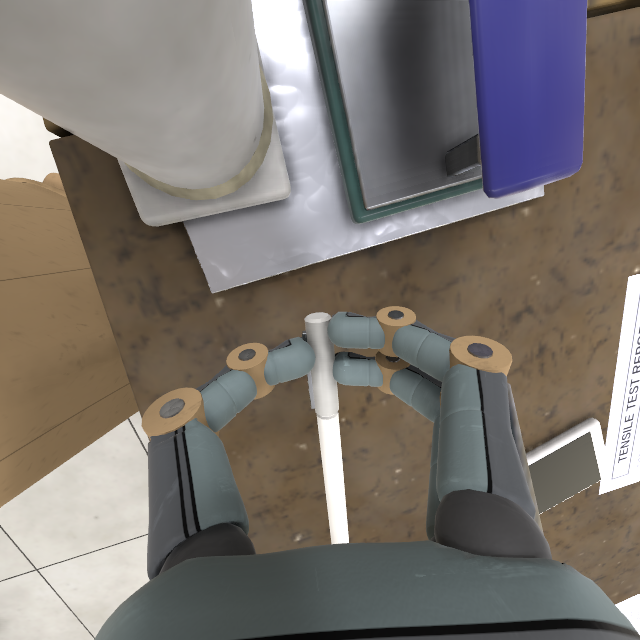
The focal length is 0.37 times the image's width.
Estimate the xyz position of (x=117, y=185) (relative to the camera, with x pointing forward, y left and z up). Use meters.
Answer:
(0.127, 0.099, 0.066)

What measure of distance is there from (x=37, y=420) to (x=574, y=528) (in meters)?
0.524

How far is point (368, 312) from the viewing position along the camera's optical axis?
164 millimetres

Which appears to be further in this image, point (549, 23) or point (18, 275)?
point (18, 275)

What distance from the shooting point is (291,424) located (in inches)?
6.97

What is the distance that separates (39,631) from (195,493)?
6.865 feet

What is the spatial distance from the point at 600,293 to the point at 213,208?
26.1 centimetres

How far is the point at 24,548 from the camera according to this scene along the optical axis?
3.337 feet

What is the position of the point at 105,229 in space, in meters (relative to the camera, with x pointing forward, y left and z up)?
(0.131, 0.109, 0.046)

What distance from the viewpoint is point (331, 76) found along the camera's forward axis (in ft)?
0.377

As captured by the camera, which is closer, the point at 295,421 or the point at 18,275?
the point at 295,421

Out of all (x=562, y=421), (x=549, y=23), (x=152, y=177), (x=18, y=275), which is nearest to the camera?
(x=549, y=23)

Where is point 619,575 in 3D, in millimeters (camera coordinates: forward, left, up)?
(289, -334, -285)

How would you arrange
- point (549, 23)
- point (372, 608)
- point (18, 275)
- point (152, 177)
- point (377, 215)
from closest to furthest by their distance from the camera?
1. point (372, 608)
2. point (549, 23)
3. point (152, 177)
4. point (377, 215)
5. point (18, 275)

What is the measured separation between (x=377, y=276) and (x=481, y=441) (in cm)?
12.0

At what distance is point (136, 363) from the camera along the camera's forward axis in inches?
5.95

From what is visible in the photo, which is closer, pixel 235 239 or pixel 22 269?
pixel 235 239

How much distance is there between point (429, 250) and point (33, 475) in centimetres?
44.8

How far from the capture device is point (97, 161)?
0.405 ft

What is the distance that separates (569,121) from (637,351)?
222 millimetres

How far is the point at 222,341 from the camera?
155mm

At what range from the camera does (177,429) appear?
71mm

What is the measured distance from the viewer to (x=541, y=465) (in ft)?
0.693
